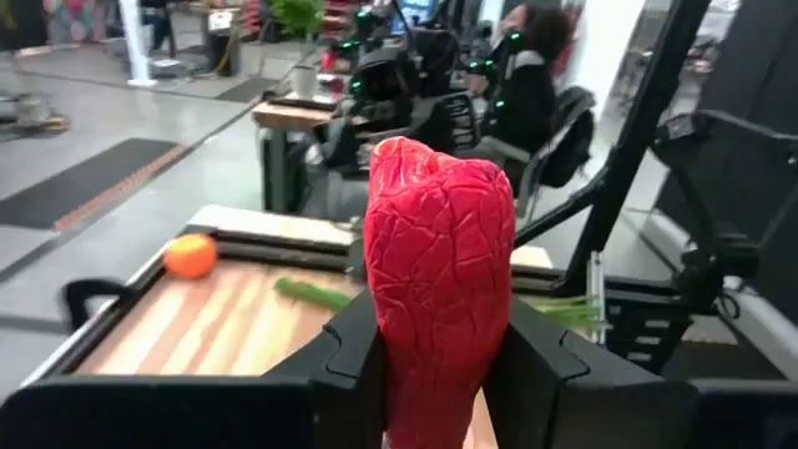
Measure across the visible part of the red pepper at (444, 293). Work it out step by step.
Physical size ~ 2.6 cm
Edges: (370, 293), (510, 293)
Size in the image = 510 - 370 = 140 px
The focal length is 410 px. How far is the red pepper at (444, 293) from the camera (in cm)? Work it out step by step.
Depth = focal length * physical size / size in the image = 410 * 2.6 / 140 = 7.6 cm
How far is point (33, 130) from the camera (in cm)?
321.3
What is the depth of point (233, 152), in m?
3.354
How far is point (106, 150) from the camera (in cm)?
309.8
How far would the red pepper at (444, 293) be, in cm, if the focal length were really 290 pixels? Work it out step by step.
Depth = focal length * physical size / size in the image = 290 * 2.6 / 140 = 5.4 cm
